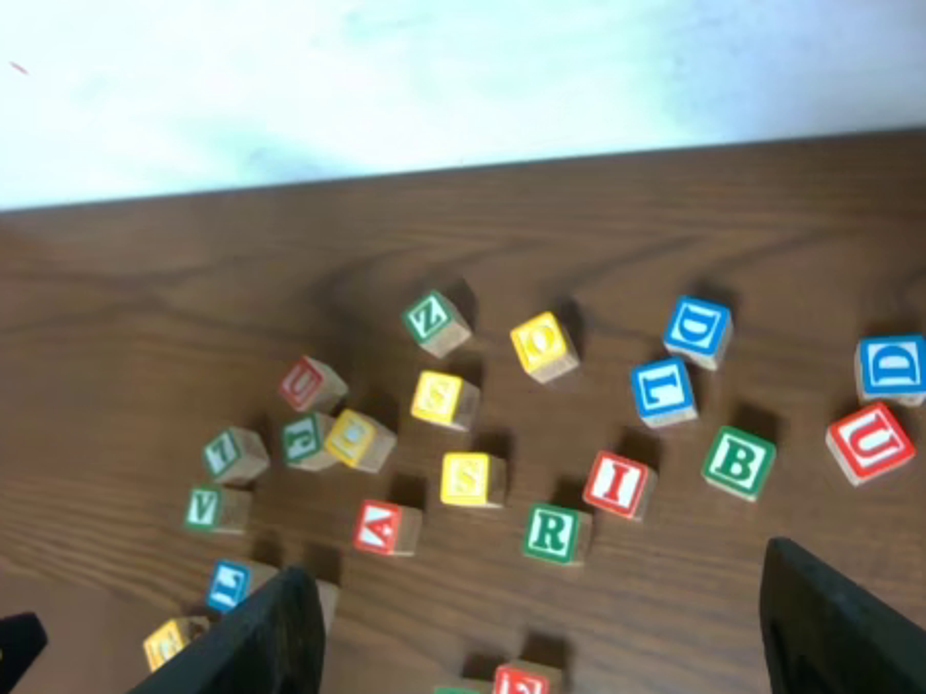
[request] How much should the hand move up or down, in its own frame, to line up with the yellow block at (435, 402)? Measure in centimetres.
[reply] It's 12.7 centimetres down.
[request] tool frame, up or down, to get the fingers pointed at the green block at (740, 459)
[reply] It's down in the gripper's frame.
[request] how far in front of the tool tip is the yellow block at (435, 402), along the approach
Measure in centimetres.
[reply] Looks like 30.5 centimetres.
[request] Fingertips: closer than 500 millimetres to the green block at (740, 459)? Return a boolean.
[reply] True
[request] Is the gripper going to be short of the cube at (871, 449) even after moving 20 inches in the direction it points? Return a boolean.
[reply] False
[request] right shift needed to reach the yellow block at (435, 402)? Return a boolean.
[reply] False
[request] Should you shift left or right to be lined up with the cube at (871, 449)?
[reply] Right.
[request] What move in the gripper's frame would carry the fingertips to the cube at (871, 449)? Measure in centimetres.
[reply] It's 17.2 centimetres right, 10.3 centimetres down and 21.1 centimetres forward in the gripper's frame.
